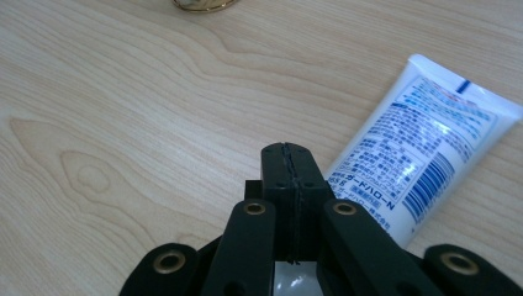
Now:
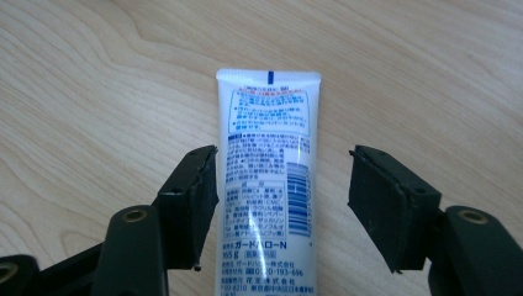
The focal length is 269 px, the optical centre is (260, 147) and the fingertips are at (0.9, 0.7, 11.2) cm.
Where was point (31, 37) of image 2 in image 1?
[129, 61]
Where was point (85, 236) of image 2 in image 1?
[200, 238]
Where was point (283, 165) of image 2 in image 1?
[432, 151]
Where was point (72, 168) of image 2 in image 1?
[179, 172]
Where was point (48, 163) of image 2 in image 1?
[156, 169]
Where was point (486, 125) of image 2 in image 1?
out of view
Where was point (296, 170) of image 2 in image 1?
[442, 164]
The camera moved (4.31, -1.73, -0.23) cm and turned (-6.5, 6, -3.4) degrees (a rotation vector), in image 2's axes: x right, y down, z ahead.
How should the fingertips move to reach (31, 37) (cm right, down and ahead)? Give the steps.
Same point in image 1: (129, 61)
Lens distortion: small
Corrected for the turn = (129, 61) rotated by (6.5, -6, 3.4) degrees = (92, 10)
Parallax in x = 92 - 31 = 61 px
Pixels from centre = 92 - 260 = -168 px
Depth = (focal length * move right - pixels from centre * move ahead) / parallax = (269 * 4.31 - (-168) * (-0.23)) / 61 = (1159.39 - 38.64) / 61 = 1120.75 / 61 = 18.4 cm
Right of the camera: about -15.8 cm
Down from the camera: about -7.6 cm
From the fingertips = (right, down, depth) - fingertips = (-15.8, -7.6, 18.4) - (0.9, 0.7, 11.2) = (-16.7, -8.3, 7.2) cm
Between the fingers? no
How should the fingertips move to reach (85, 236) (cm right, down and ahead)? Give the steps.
Same point in image 1: (200, 238)
Lens distortion: small
Corrected for the turn = (200, 238) rotated by (6.5, -6, 3.4) degrees = (167, 203)
Parallax in x = 167 - 85 = 82 px
Pixels from centre = 167 - 260 = -93 px
Depth = (focal length * move right - pixels from centre * move ahead) / parallax = (269 * 4.31 - (-93) * (-0.23)) / 82 = (1159.39 - 21.39) / 82 = 1138 / 82 = 13.9 cm
Right of the camera: about -9.2 cm
Down from the camera: about 4.6 cm
From the fingertips = (right, down, depth) - fingertips = (-9.2, 4.6, 13.9) - (0.9, 0.7, 11.2) = (-10.1, 3.9, 2.7) cm
Between the fingers? no
